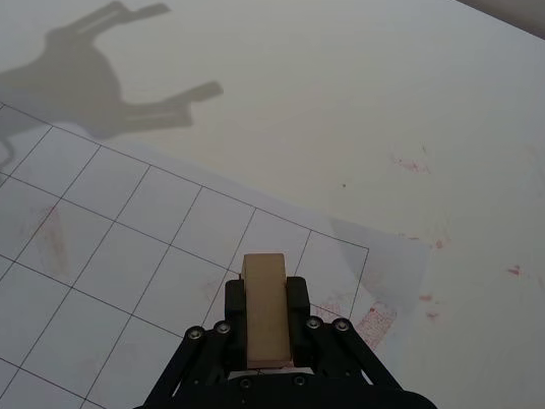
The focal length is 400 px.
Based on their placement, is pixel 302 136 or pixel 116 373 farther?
pixel 302 136

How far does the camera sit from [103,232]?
0.19 m

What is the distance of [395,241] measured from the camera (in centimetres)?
21.0

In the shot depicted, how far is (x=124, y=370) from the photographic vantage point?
0.562 feet

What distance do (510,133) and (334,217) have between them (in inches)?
5.06

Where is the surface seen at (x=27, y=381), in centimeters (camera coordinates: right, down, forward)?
(-10.3, 7.4, 16.5)

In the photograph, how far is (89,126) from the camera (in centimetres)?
21.5

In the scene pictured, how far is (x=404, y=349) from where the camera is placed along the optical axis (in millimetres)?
188

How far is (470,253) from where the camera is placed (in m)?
0.21

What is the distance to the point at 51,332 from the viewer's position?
17.3 centimetres

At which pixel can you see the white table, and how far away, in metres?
[419,159], 0.233 metres

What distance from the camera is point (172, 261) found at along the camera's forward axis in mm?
192

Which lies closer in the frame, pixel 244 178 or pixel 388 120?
pixel 244 178

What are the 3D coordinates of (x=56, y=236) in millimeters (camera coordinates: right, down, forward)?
(-104, 16, 189)

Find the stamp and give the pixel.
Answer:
(266, 308)

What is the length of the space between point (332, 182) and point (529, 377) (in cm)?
12.8

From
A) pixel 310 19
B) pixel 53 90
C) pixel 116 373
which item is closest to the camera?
pixel 116 373

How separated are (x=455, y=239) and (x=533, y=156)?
0.08m

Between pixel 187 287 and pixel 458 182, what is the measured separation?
0.523ft

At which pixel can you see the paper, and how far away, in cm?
[84, 251], 18.8 cm
